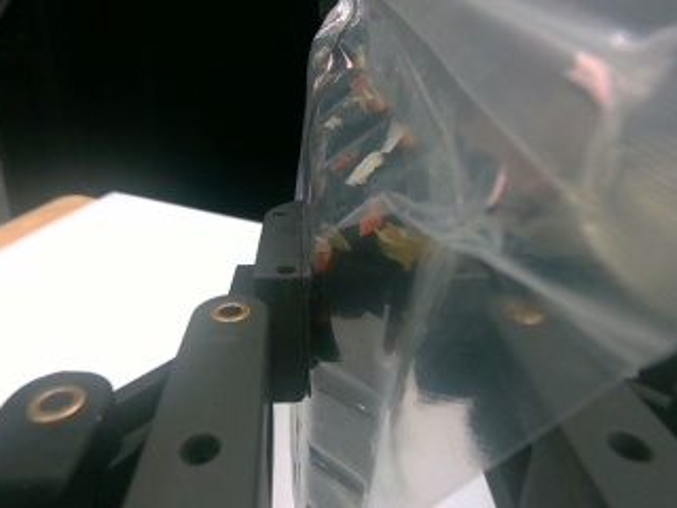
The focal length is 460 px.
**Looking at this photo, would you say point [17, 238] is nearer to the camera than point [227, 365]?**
nope

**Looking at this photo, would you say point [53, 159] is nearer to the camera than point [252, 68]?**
nope

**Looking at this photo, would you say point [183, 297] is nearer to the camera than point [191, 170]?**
yep

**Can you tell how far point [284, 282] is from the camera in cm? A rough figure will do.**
9 centimeters

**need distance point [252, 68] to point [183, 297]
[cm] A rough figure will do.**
84 centimeters

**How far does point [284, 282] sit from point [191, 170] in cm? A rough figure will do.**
125 centimeters

